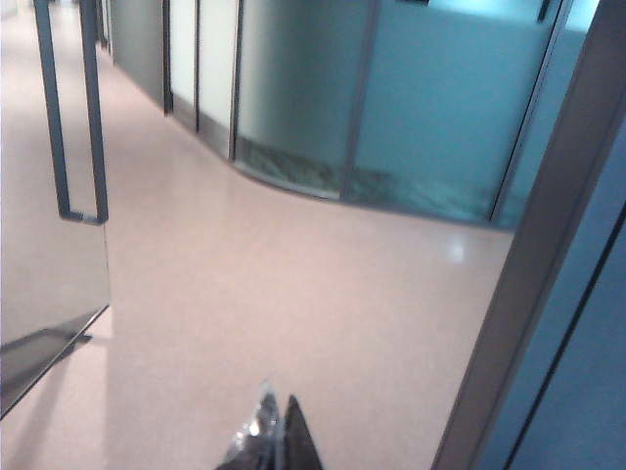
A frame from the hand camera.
[request] Work out how far the spot at pixel x=421, y=99 is from the camera's viewpoint. Answer in feet. No need to be exact.
[reply] approx. 9 feet
[request] Find the floor. Give the pixel, then the depth in feet. If it isn't there, say "None".
[reply] x=274, y=294, 6 feet
